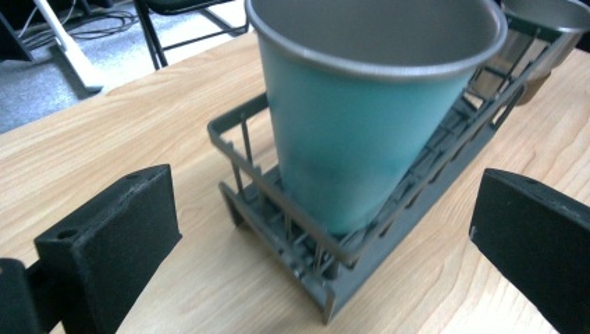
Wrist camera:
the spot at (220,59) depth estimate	0.363 m
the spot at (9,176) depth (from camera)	0.253 m
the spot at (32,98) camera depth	1.264 m
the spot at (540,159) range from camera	0.269 m
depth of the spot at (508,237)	0.074 m
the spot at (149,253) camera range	0.073 m
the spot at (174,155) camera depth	0.268 m
